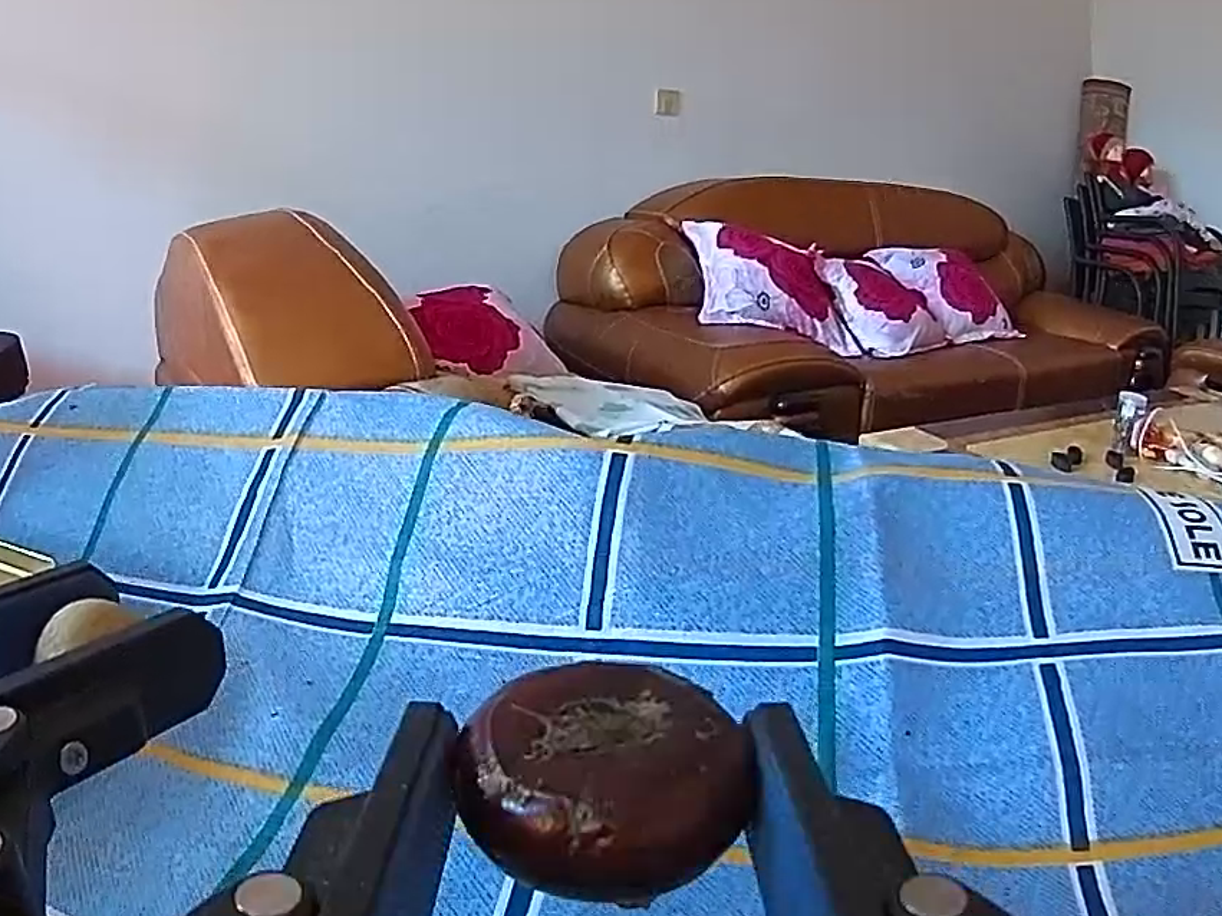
- the dark red-brown fruit est. width: 37 mm
- the blue plaid cloth depth value: 216 mm
